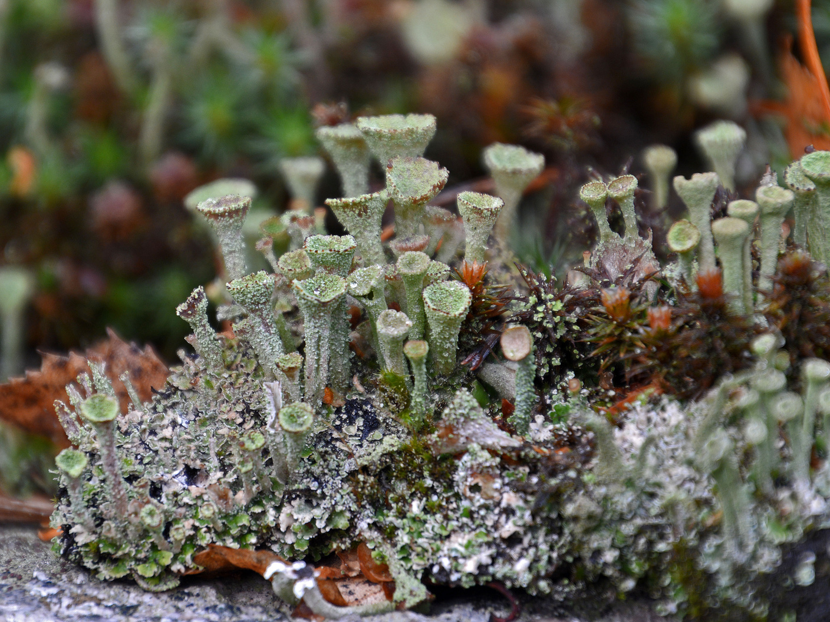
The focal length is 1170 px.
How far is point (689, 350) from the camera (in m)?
0.137
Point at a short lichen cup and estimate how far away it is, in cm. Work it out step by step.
Location: (323, 333)
Endpoints: (318, 402), (321, 273)
Size in pixels = sqrt((321 - 318)**2 + (402 - 273)**2) = 129 px
Physical size ~ 1.6 cm
Depth = focal length * physical size / size in pixels = 1170 * 1.6 / 129 = 14.5 cm
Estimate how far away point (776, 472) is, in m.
0.131
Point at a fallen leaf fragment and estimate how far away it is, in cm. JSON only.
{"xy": [50, 386], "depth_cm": 16.4}
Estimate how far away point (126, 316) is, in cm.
22.2
